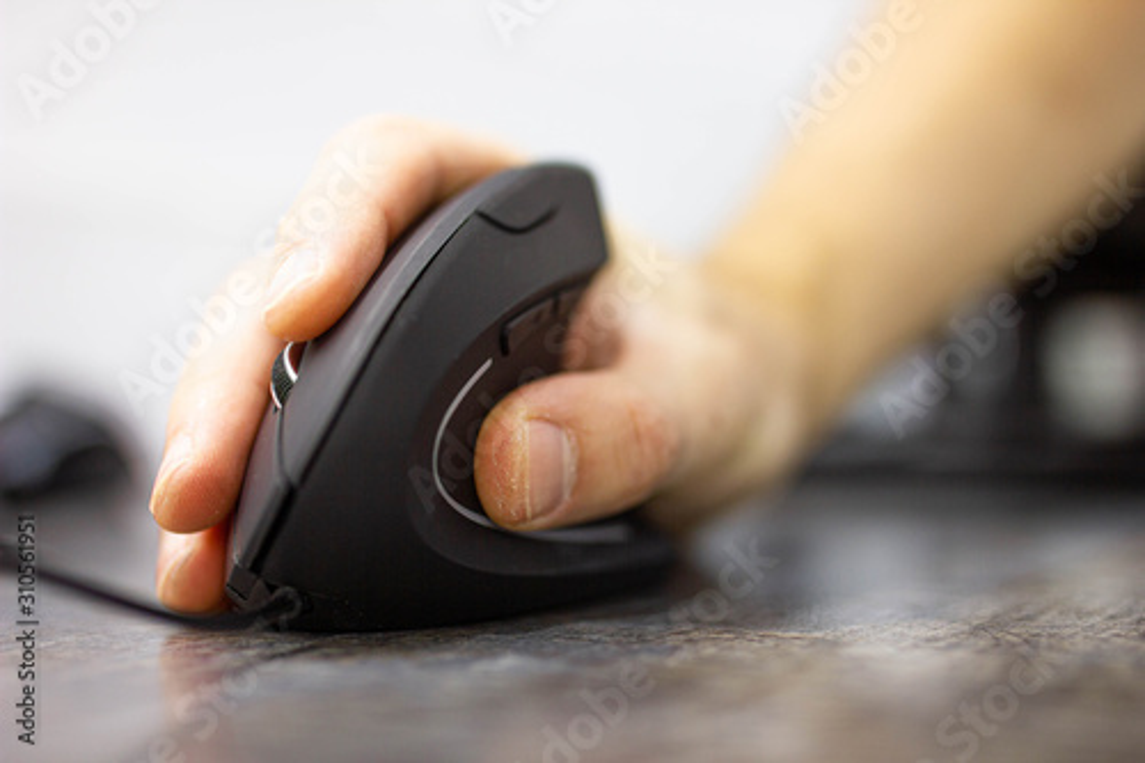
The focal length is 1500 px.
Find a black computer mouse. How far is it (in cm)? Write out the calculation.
Location: (420, 427)
Opposite edges: (342, 628), (543, 166)
Size in pixels = sqrt((543 - 342)**2 + (628 - 166)**2) = 504 px
Real size ~ 8.2 cm
Distance from the camera = focal length * real size / size in pixels = 1500 * 8.2 / 504 = 24.4 cm
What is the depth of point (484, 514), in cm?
25.6
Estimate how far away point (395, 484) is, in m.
0.24
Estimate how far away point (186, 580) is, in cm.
25.5
